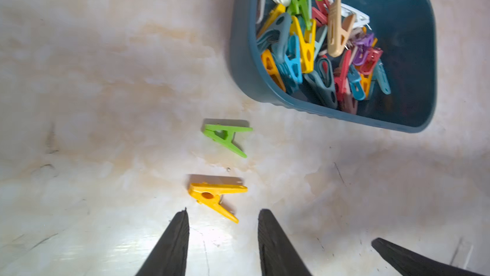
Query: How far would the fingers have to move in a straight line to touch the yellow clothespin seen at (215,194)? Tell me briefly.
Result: approx 8.1 cm
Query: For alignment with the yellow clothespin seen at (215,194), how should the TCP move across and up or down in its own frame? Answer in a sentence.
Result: It's 0.3 cm to the left and 5.1 cm down.
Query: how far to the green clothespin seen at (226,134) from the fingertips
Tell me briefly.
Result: Something like 9.4 cm.
